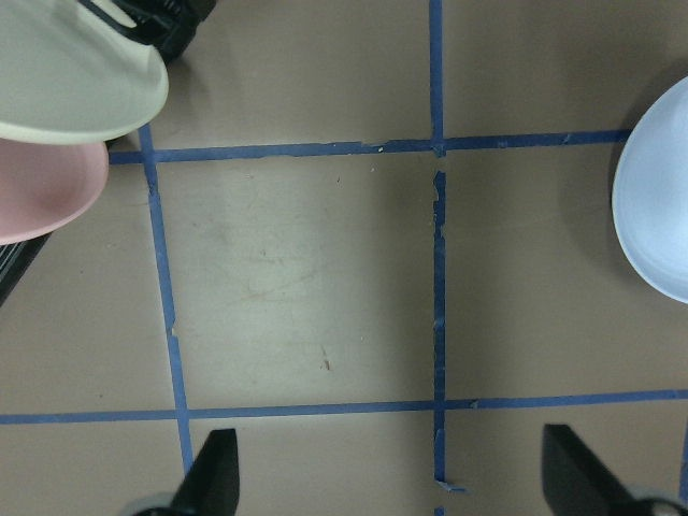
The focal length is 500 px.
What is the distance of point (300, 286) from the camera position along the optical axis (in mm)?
441

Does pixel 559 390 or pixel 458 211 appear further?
pixel 559 390

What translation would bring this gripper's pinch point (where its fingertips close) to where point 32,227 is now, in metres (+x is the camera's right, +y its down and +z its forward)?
(-0.206, -0.078, 0.147)

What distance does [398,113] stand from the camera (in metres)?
0.41

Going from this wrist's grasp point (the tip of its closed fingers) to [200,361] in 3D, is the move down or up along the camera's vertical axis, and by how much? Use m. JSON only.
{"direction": "down", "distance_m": 0.036}

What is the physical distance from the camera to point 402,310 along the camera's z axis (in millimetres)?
446

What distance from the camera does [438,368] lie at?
0.46 m

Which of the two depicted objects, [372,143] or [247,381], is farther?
[247,381]

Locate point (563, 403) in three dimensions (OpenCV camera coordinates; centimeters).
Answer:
(20.3, 13.5, 46.7)

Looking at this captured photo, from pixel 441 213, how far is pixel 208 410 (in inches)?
11.10

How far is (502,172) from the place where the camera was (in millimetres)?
418

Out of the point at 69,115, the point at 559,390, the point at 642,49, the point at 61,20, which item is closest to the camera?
the point at 69,115

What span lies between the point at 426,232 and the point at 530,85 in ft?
0.47

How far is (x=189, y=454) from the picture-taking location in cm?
48.0

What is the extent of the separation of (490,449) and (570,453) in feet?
1.26

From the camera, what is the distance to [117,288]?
441 mm

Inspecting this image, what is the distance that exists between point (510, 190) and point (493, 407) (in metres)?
0.20

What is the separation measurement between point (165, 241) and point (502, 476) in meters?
0.39

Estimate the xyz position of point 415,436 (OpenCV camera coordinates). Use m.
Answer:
(0.065, 0.169, 0.476)

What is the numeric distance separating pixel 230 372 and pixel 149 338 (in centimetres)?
7.9

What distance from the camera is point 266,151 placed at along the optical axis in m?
0.41

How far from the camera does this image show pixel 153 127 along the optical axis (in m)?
0.41

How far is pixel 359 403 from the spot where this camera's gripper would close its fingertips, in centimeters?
31.7

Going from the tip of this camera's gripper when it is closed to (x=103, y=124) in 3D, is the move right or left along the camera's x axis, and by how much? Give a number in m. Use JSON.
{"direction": "left", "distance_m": 0.160}

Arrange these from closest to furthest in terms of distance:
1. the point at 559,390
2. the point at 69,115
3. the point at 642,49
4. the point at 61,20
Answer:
1. the point at 69,115
2. the point at 61,20
3. the point at 642,49
4. the point at 559,390

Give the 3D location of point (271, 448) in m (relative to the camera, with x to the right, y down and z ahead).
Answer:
(-0.072, 0.182, 0.479)
